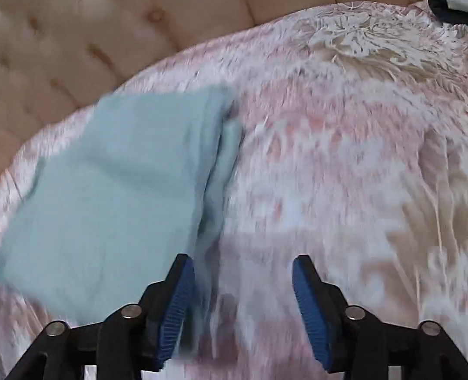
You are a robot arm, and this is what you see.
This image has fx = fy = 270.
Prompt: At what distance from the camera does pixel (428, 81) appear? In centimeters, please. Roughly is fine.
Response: 20 cm

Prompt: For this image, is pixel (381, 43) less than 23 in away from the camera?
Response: Yes

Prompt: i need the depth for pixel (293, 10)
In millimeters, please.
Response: 361 mm

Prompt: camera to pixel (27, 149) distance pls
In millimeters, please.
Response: 576 mm

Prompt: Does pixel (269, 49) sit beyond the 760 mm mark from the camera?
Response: No

